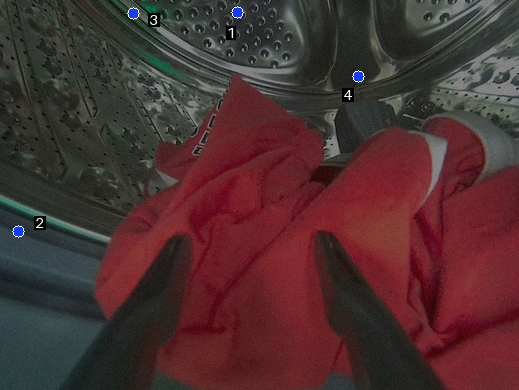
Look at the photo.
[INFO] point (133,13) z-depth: 337 millimeters
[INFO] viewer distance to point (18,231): 138 millimeters
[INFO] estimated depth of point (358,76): 360 millimeters
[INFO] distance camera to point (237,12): 329 millimeters
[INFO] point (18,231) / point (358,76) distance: 345 millimeters
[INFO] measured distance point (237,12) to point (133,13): 110 millimeters
